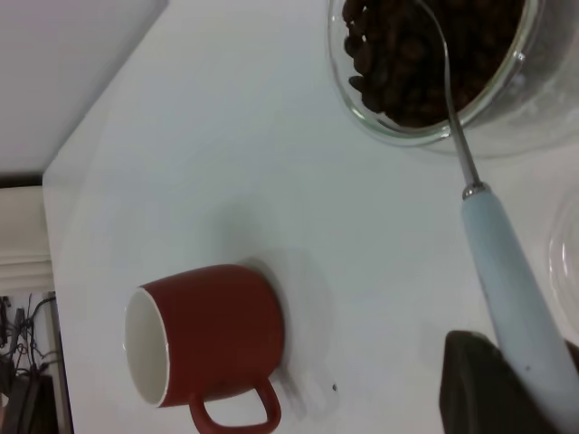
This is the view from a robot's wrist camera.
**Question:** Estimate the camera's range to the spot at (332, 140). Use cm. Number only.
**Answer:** 33.2

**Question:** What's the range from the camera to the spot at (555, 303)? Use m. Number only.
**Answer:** 0.230

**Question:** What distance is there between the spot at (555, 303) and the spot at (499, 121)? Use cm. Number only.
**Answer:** 8.1

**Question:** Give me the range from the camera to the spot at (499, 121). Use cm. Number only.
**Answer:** 24.4

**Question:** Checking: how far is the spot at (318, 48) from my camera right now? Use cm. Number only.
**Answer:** 33.6

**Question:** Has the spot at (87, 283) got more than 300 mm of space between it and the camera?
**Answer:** yep

